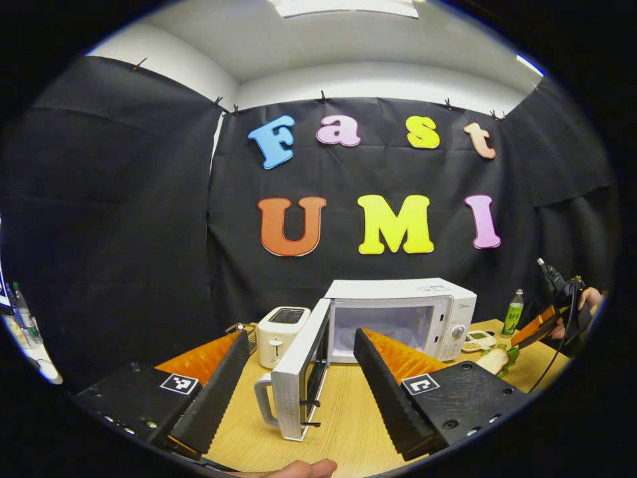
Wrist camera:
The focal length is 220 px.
white toaster (x, y) = (x=281, y=336)
depth at pixel (x=237, y=198) (mm) = 912
pixel (x=180, y=362) depth (from camera) (mm) = 77
